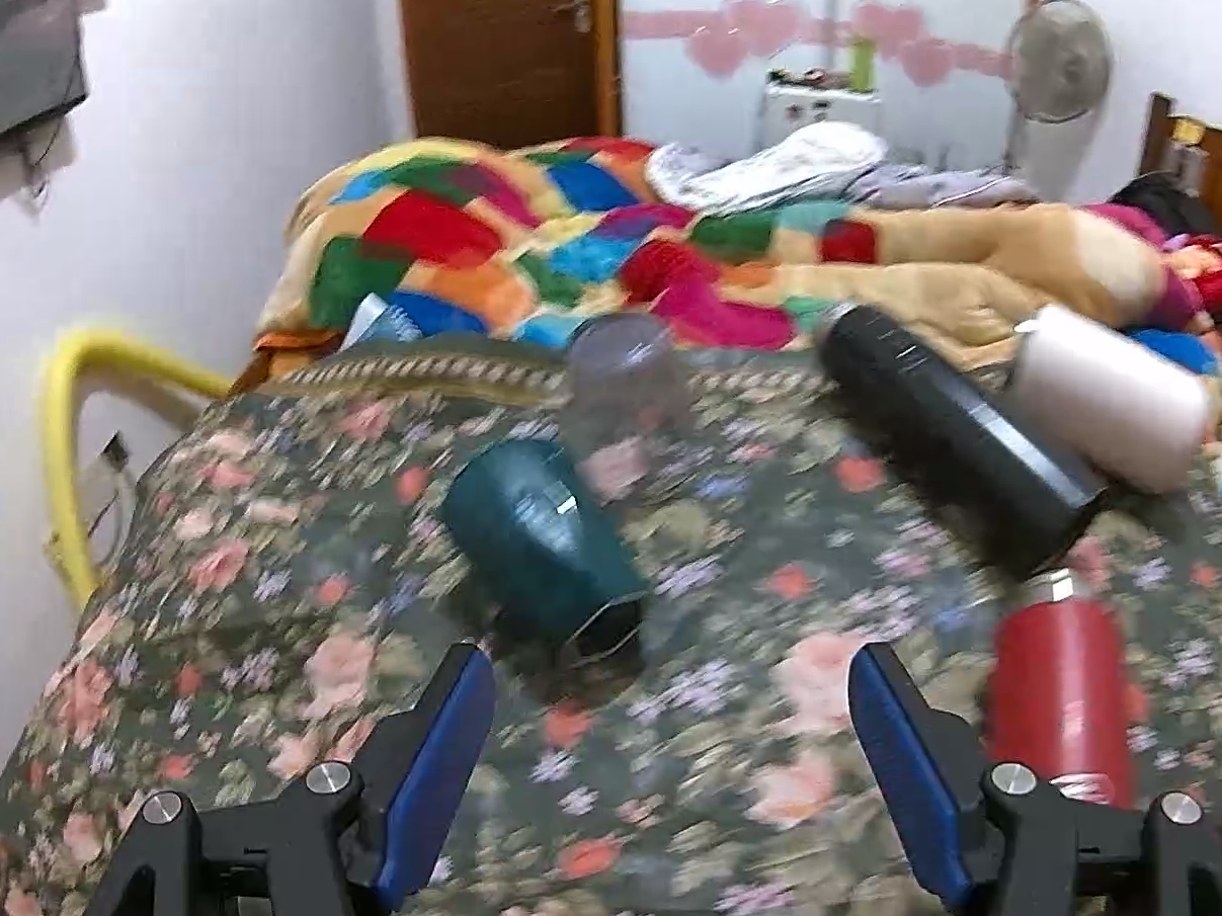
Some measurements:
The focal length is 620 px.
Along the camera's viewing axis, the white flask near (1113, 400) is 0.291 m out.
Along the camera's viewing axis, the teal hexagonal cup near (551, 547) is 0.235 m out.
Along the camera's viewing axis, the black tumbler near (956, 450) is 0.288 m out.
